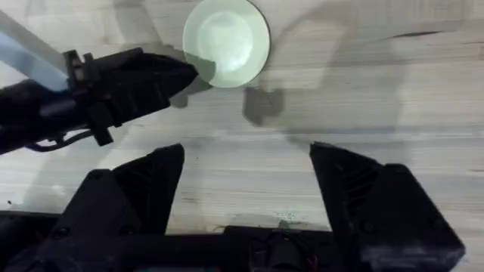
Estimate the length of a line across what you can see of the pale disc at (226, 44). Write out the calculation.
Real size ~ 11.7 cm
Edges: (182, 44), (270, 44)
Size in the image = 270 - 182 = 88 px
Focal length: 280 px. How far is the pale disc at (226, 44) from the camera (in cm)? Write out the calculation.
Distance = focal length * real size / size in the image = 280 * 11.7 / 88 = 37.2 cm
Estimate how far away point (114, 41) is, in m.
0.39
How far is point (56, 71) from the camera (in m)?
0.23
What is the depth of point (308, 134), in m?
0.38
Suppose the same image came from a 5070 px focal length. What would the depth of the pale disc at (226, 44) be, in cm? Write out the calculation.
Distance = focal length * real size / size in the image = 5070 * 11.7 / 88 = 674.1 cm
